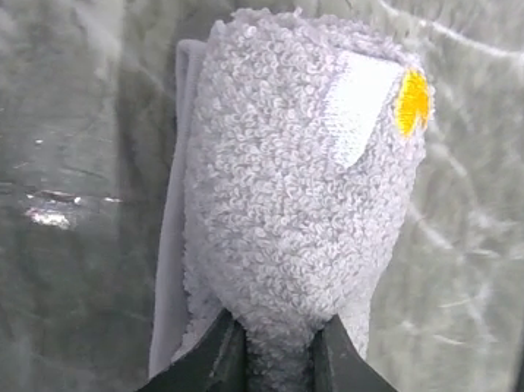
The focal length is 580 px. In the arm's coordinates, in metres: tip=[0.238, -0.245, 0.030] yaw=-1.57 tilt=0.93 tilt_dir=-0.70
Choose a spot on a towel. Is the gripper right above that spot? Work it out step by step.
Towel: at (305, 113)
Going straight down, the gripper lands at: (232, 297)
Gap right in the picture ≈ -0.011 m (as if seen from straight overhead; perspective puts the point's pixel right of the landing spot)
Gap up in the picture ≈ 0.052 m
Picture right, in the arm's axes = (cos(yaw), sin(yaw)) = (cos(-1.57), sin(-1.57)) = (0.001, -1.000)
Picture up, in the arm's axes = (-sin(yaw), cos(yaw)) = (1.000, 0.001)
Move = gap right · picture right + gap up · picture up = -0.011 · (0.001, -1.000) + 0.052 · (1.000, 0.001) = (0.052, 0.011) m
Goal = tip + move = (0.238, -0.245) + (0.052, 0.011) = (0.290, -0.234) m
Distance to move = √(0.052² + 0.011²) = 0.053 m
Lined up (within 0.02 m)? 0.053 ≥ 0.02, so no
